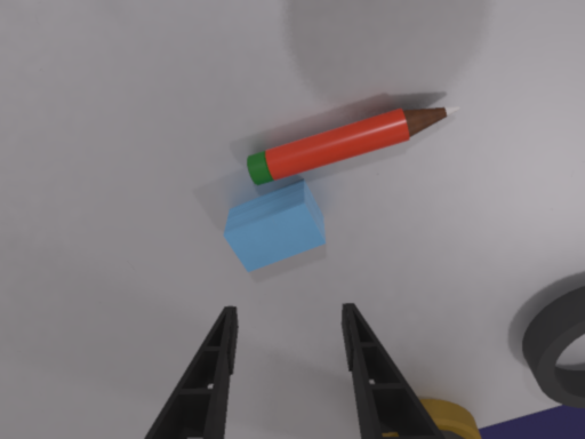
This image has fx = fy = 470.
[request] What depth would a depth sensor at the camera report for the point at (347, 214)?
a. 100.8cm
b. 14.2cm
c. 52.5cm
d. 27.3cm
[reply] d.
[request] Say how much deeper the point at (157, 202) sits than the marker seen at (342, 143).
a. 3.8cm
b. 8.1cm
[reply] a.
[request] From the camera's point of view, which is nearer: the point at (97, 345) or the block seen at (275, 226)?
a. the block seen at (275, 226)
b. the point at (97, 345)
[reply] a.
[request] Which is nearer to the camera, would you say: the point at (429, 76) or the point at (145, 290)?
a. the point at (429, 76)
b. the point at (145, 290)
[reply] a.
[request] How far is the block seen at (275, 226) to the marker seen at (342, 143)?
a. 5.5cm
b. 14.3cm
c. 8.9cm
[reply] a.
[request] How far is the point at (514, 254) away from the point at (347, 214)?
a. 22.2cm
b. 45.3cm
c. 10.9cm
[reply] c.
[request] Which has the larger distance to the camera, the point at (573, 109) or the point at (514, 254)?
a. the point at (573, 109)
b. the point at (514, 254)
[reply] b.
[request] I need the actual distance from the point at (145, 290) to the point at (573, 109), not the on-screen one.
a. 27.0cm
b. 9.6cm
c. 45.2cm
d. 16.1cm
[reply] a.
